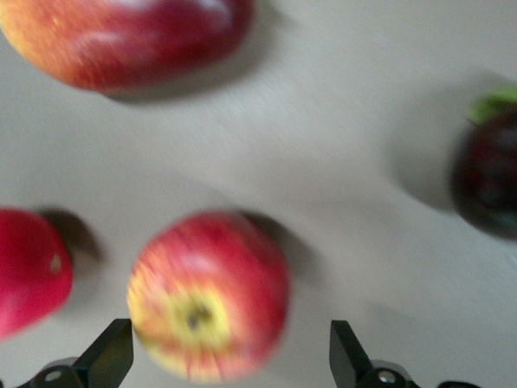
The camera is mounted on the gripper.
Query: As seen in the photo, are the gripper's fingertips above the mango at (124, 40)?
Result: no
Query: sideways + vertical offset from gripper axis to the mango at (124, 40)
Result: left by 0.04 meters and up by 0.13 meters
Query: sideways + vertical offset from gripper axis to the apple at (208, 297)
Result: left by 0.01 meters and up by 0.03 meters
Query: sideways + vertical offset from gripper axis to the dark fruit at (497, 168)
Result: right by 0.10 meters and up by 0.08 meters
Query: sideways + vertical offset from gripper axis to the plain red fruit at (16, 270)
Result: left by 0.11 meters and up by 0.03 meters
